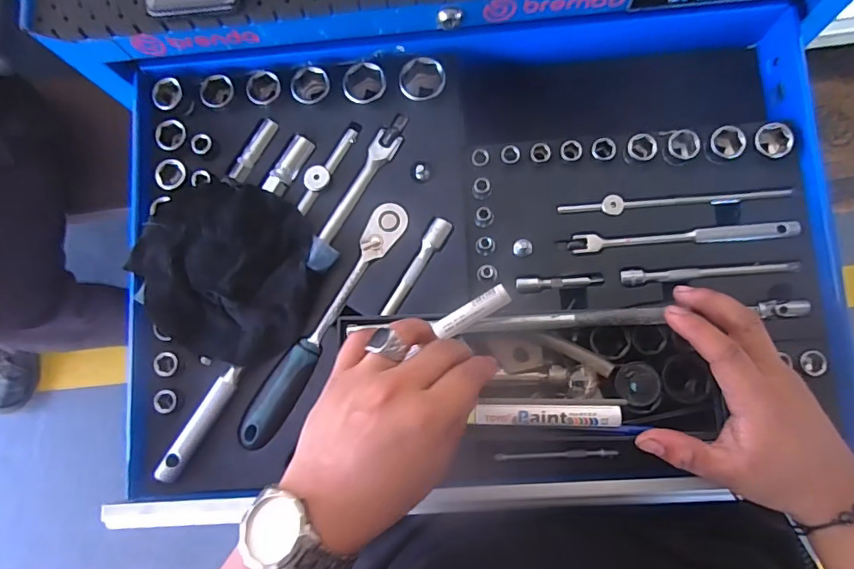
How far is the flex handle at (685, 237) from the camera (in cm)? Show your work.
Edges: (566, 245), (802, 230)
Physical size ≈ 20.0 cm
Apparent size = √((802 - 566)² + (245 - 230)²) = 236 px
Focal length ≈ 500 px
Distance from the camera = focal length · physical size / apparent size = 500 · 20.0 / 236 = 42.4 cm
